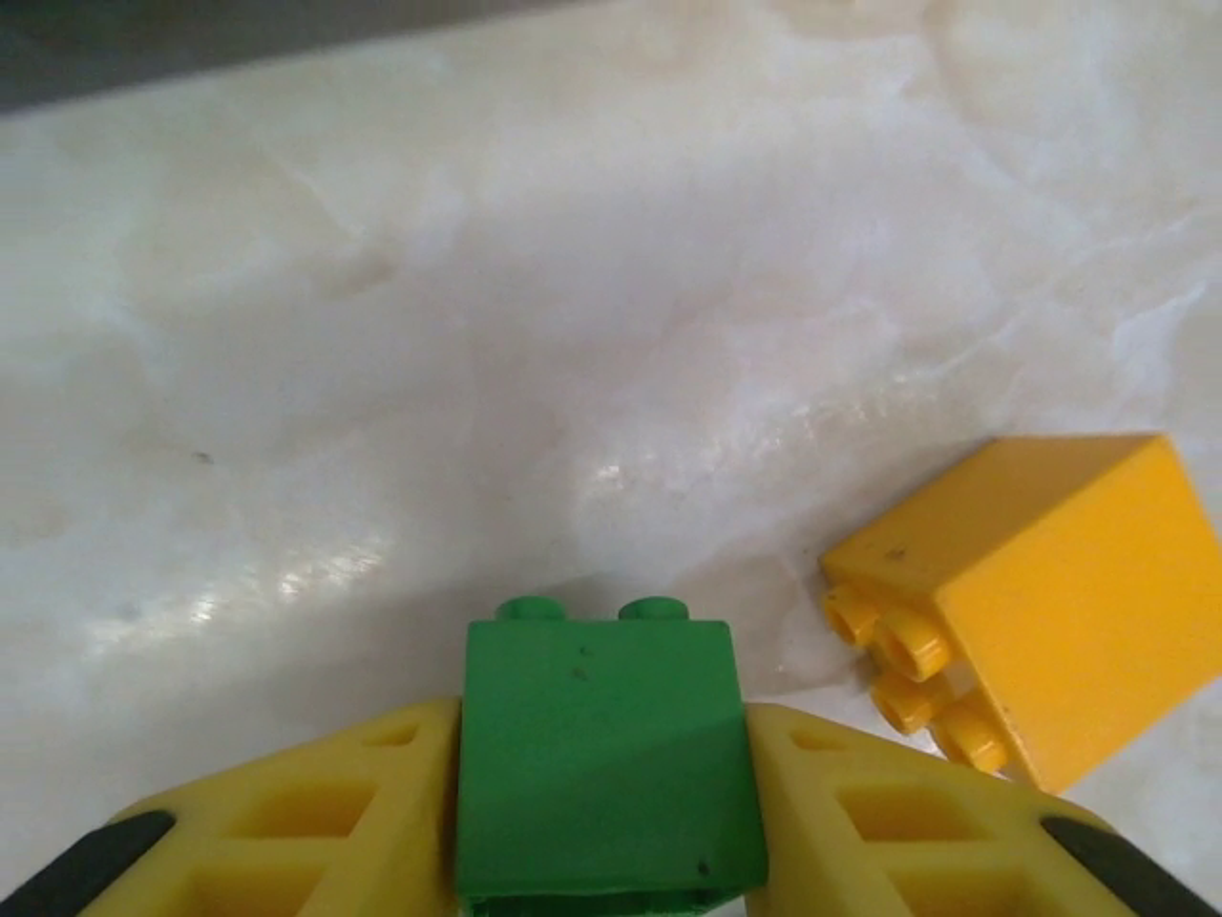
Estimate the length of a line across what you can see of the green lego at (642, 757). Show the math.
True size ≈ 3.2 cm
Edges: (459, 757), (751, 757)
Size in pixels = 751 − 459 = 292 px
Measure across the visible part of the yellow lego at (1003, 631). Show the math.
True size ≈ 5.1 cm
Edges: (882, 713), (1197, 503)
Size in pixels = √((1197 − 882)² + (713 − 503)²) = 379 px
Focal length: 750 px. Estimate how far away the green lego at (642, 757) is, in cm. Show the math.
Distance from the camera = focal length × true size ÷ size in pixels = 750 × 3.2 ÷ 292 = 8.2 cm
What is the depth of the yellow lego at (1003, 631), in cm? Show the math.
Distance from the camera = focal length × true size ÷ size in pixels = 750 × 5.1 ÷ 379 = 10.1 cm
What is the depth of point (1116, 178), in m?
0.129
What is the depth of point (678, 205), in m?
0.116
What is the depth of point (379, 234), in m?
0.109
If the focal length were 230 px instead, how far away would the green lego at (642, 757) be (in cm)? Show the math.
Distance from the camera = focal length × true size ÷ size in pixels = 230 × 3.2 ÷ 292 = 2.5 cm
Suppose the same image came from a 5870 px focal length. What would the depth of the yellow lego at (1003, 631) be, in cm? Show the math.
Distance from the camera = focal length × true size ÷ size in pixels = 5870 × 5.1 ÷ 379 = 79.0 cm
